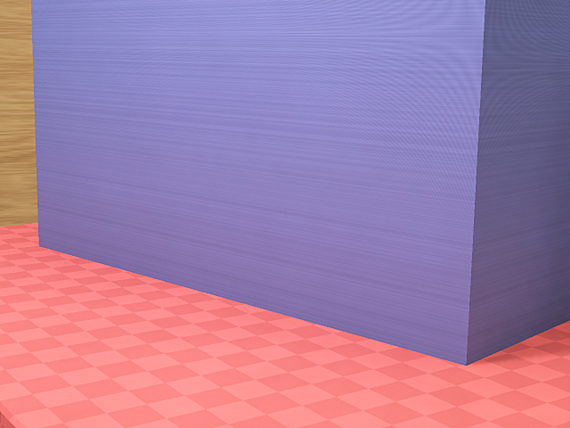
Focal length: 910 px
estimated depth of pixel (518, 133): 47.8 centimetres
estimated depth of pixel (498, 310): 48.7 centimetres
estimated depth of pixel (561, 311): 54.4 centimetres
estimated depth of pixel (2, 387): 43.0 centimetres
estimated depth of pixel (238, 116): 56.3 centimetres
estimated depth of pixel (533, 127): 48.9 centimetres
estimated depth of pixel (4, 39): 300.1 centimetres
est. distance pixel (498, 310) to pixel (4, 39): 278.9 centimetres
